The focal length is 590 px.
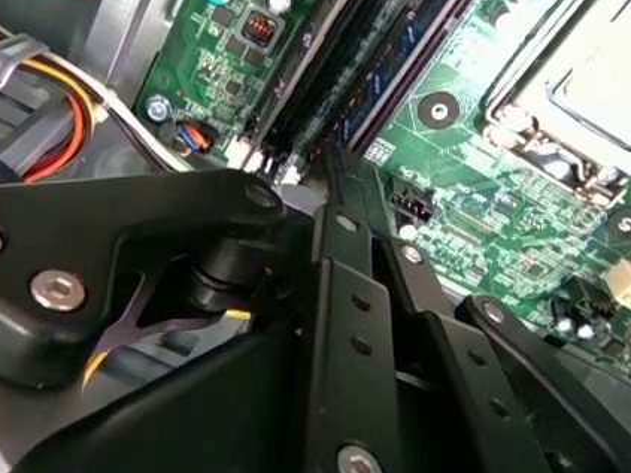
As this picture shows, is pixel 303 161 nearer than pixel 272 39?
No

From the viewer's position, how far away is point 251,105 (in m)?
0.180

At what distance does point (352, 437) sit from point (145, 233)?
1.81 inches

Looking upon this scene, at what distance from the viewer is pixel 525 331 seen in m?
0.124

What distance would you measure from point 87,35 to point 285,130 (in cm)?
7.1

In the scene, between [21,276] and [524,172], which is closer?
[21,276]

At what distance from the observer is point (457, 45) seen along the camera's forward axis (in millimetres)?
166

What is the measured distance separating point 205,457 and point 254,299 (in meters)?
0.051

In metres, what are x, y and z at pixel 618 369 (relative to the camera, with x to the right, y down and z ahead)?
(0.119, 0.052, 0.237)

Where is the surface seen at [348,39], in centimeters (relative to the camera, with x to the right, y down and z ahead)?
(0.9, -5.4, 16.0)

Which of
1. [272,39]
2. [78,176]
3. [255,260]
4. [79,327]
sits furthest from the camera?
[78,176]

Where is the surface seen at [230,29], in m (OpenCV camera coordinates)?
(-0.024, -0.059, 0.165)

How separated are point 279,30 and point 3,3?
0.091m

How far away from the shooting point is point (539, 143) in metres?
0.178

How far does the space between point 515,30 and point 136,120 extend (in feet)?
0.364

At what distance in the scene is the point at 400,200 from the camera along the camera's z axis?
0.186m

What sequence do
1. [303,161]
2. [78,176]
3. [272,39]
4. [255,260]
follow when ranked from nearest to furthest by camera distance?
[255,260] < [272,39] < [303,161] < [78,176]

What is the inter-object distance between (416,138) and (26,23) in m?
0.128

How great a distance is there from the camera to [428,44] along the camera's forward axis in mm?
160

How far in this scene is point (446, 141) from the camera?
18.3cm

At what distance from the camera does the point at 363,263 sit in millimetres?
116

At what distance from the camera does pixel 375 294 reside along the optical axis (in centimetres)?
10.2

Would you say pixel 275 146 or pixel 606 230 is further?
pixel 606 230
